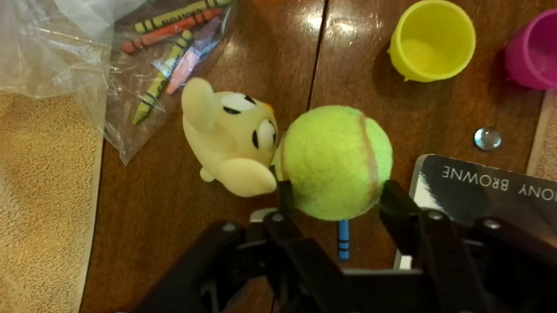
To fit around the green ball, the fingers should spread 5.4 centimeters.
